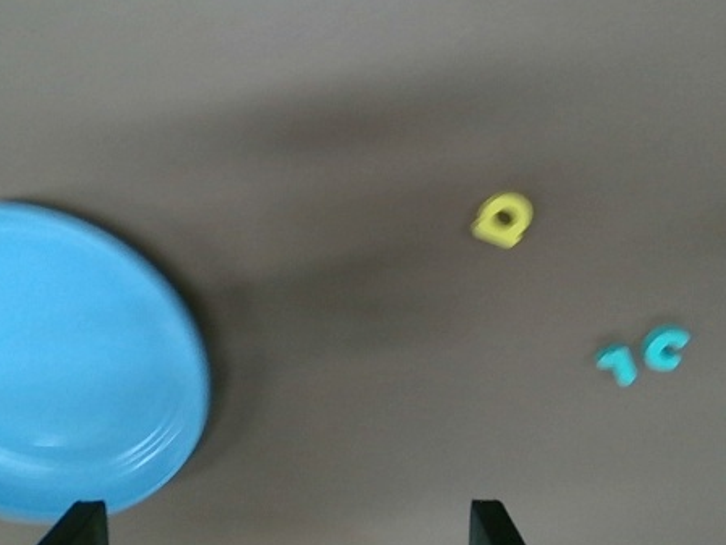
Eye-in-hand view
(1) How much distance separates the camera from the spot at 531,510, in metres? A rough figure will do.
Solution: 0.42
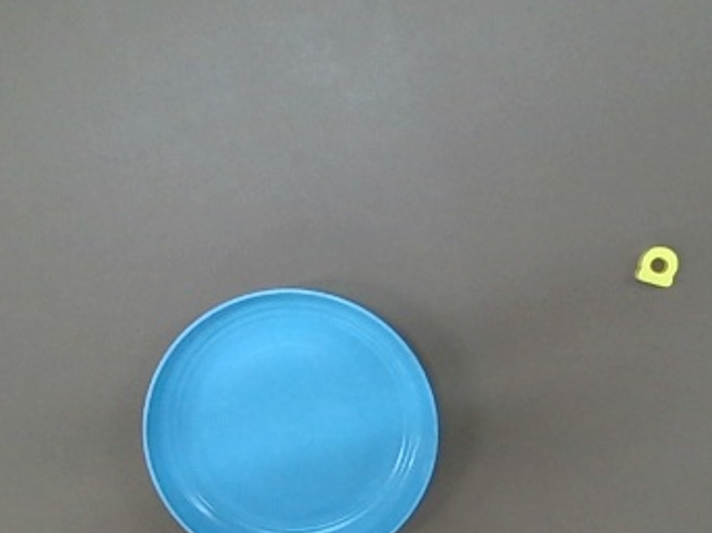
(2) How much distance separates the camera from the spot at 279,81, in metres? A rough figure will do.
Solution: 0.53
